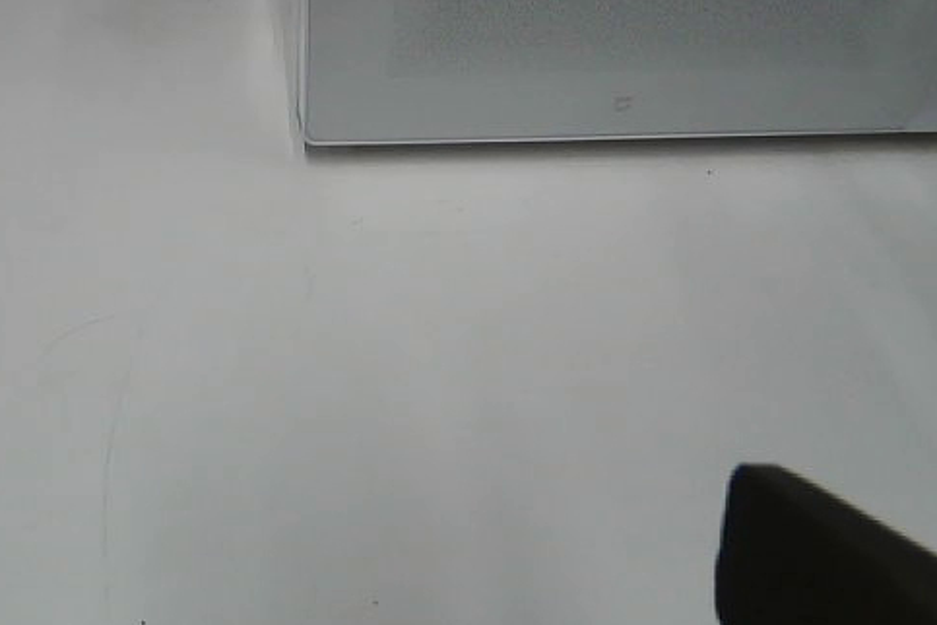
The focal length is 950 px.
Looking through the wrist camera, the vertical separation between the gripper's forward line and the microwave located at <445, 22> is 1.8 inches up.
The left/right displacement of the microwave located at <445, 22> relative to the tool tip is 2.3 inches right.
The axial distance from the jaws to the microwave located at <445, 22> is 16.0 inches.
